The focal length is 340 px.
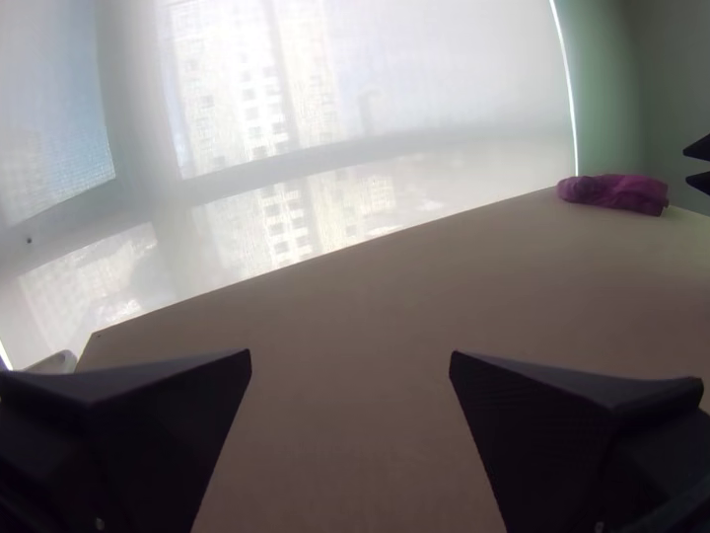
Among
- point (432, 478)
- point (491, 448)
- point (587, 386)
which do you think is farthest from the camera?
point (432, 478)

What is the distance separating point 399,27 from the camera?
67.5cm

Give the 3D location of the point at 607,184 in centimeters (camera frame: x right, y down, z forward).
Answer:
(58.6, -19.3, 61.2)

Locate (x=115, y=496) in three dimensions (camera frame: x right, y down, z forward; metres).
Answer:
(-0.043, 0.041, 0.039)

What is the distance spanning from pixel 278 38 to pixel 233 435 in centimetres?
71.5

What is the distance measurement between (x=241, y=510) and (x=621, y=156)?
1818 mm

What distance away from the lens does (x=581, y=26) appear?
2.881 ft

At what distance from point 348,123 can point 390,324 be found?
548 millimetres

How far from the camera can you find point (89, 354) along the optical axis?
322mm

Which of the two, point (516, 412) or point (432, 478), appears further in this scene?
point (432, 478)

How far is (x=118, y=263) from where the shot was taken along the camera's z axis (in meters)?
0.59

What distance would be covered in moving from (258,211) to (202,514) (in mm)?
624

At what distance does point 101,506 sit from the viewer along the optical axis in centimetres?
3.5

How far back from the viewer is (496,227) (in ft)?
1.73

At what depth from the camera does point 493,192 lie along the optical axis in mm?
945

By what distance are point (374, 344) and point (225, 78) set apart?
1.969 ft

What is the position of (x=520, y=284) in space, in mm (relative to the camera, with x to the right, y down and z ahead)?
(185, 20, 350)

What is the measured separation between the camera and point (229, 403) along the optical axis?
86 mm

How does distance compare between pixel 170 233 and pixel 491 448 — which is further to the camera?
pixel 170 233

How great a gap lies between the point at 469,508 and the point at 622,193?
72.4 centimetres

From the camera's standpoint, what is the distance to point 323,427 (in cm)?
21.2

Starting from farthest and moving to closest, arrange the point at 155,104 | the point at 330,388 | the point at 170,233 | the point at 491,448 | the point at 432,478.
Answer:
the point at 170,233 → the point at 155,104 → the point at 330,388 → the point at 432,478 → the point at 491,448

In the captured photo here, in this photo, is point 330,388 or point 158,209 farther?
point 158,209
